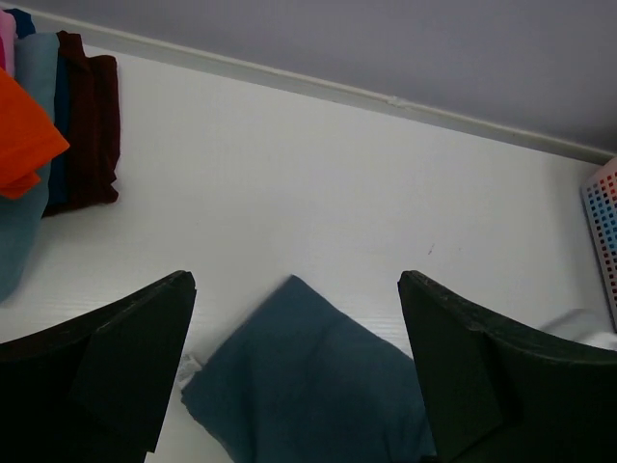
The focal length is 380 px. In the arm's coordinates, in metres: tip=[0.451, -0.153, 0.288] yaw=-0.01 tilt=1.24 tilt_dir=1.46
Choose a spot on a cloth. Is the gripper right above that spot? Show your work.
Cloth: at (303, 386)
Spot straight below the gripper: (232, 333)
Offset right in the picture ≈ 0.071 m
Offset up in the picture ≈ -0.050 m
Picture right, in the arm's axes = (cos(yaw), sin(yaw)) = (cos(-0.01), sin(-0.01)) = (1.000, -0.010)
Picture up, in the arm's axes = (-sin(yaw), cos(yaw)) = (0.010, 1.000)
Move = offset right · picture right + offset up · picture up = 0.071 · (1.000, -0.010) + (-0.050) · (0.010, 1.000) = (0.070, -0.051) m
Target = tip + move = (0.451, -0.153) + (0.070, -0.051) = (0.521, -0.204) m
Length of the move = √(0.070² + (-0.051)²) = 0.087 m
Lined up (within 0.02 m)? 0.087 ≥ 0.02, so no
